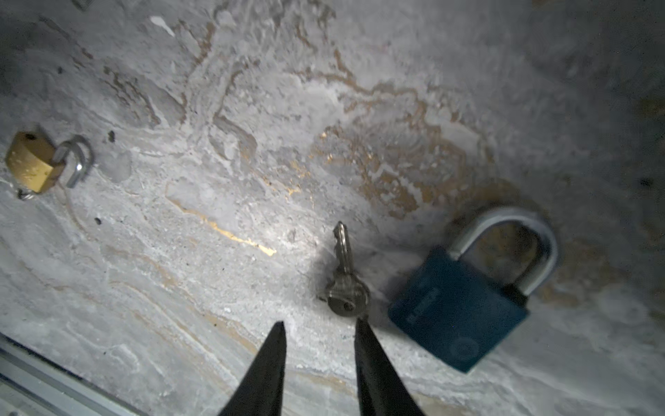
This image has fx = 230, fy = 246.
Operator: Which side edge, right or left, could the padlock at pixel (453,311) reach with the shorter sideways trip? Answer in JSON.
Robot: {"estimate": "right"}
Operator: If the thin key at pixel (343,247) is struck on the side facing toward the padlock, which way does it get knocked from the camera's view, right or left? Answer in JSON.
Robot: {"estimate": "left"}
